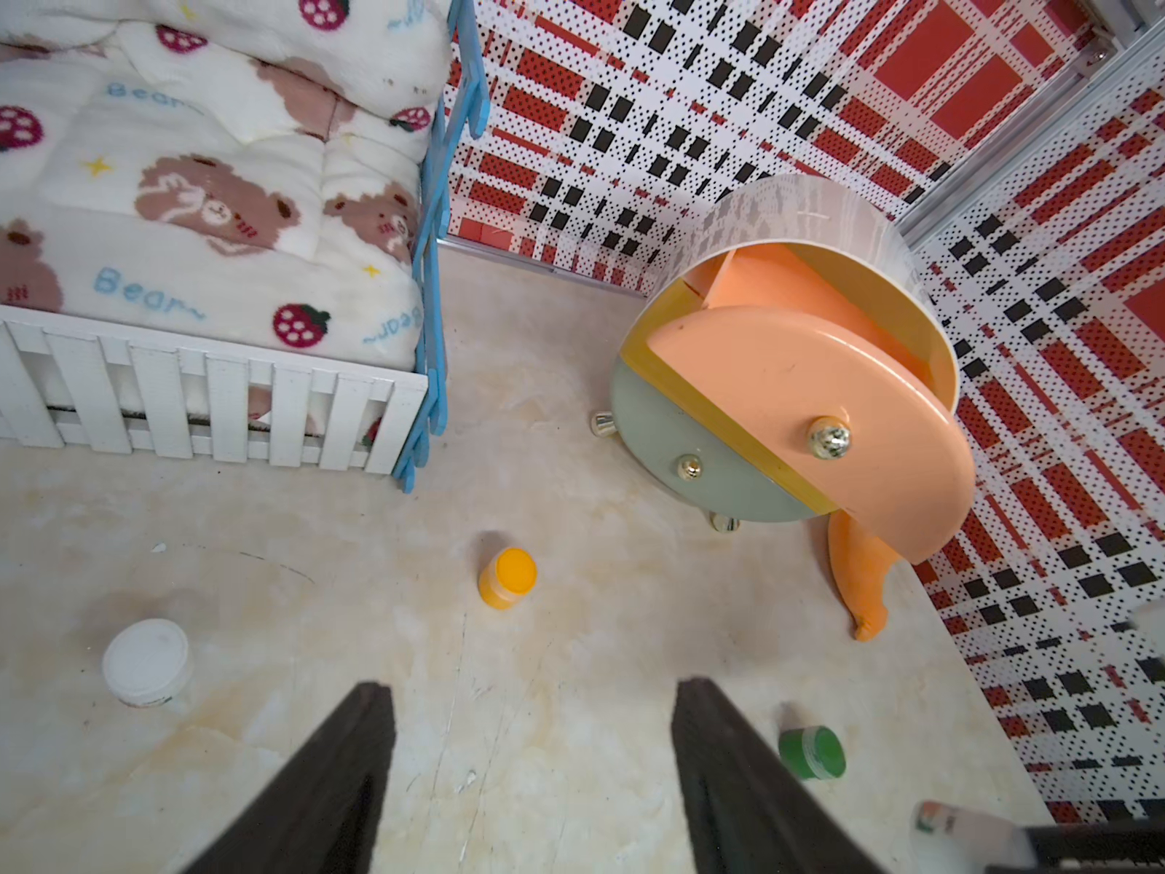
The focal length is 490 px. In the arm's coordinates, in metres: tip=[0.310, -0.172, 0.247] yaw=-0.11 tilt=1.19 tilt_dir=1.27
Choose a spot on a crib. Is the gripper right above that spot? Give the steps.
Crib: at (179, 432)
Going straight down, the gripper lands at: (335, 803)
Offset right in the image ≈ -0.135 m
Offset up in the image ≈ 0.162 m
Image right, in the arm's axes = (cos(yaw), sin(yaw)) = (cos(-0.11), sin(-0.11)) = (0.994, -0.110)
Image up, in the arm's axes = (-sin(yaw), cos(yaw)) = (0.110, 0.994)
Move = offset right · image right + offset up · image up = -0.135 · (0.994, -0.110) + 0.162 · (0.110, 0.994) = (-0.116, 0.176) m
New position = tip + move = (0.310, -0.172) + (-0.116, 0.176) = (0.194, 0.004) m
Length of the move = √((-0.116)² + 0.176²) = 0.211 m
Lined up (within 0.02 m)? 0.211 ≥ 0.02, so no
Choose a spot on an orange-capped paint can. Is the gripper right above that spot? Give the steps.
Orange-capped paint can: at (510, 575)
Going straight down, the gripper lands at: (335, 803)
Offset right in the image ≈ 0.081 m
Offset up in the image ≈ 0.120 m
Image right, in the arm's axes = (cos(yaw), sin(yaw)) = (cos(-0.11), sin(-0.11)) = (0.994, -0.110)
Image up, in the arm's axes = (-sin(yaw), cos(yaw)) = (0.110, 0.994)
Move = offset right · image right + offset up · image up = 0.081 · (0.994, -0.110) + 0.120 · (0.110, 0.994) = (0.094, 0.110) m
New position = tip + move = (0.310, -0.172) + (0.094, 0.110) = (0.404, -0.062) m
Length of the move = √(0.094² + 0.110²) = 0.145 m
Lined up (within 0.02 m)? 0.145 ≥ 0.02, so no
